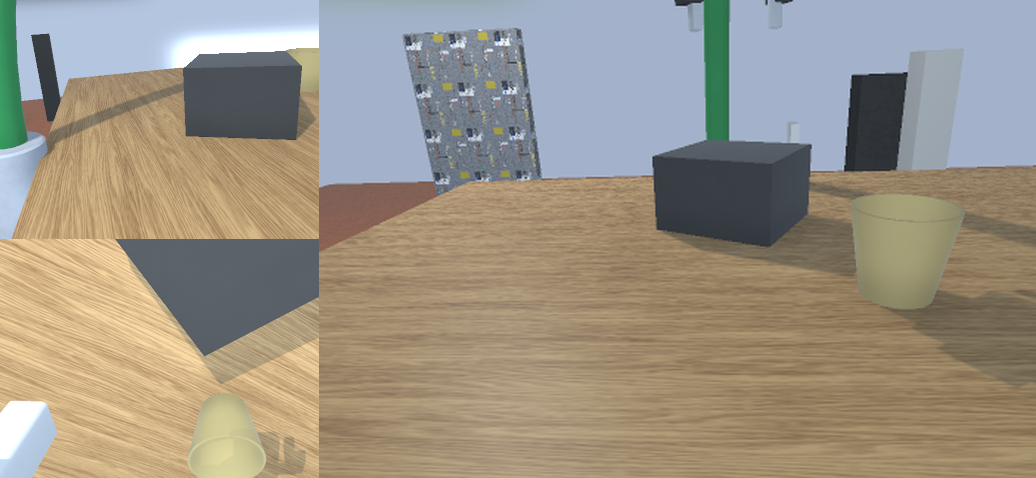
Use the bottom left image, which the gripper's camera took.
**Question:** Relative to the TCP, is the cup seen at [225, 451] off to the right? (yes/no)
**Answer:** Yes.

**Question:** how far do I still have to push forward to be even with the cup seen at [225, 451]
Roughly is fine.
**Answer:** Approximately 21 centimeters.

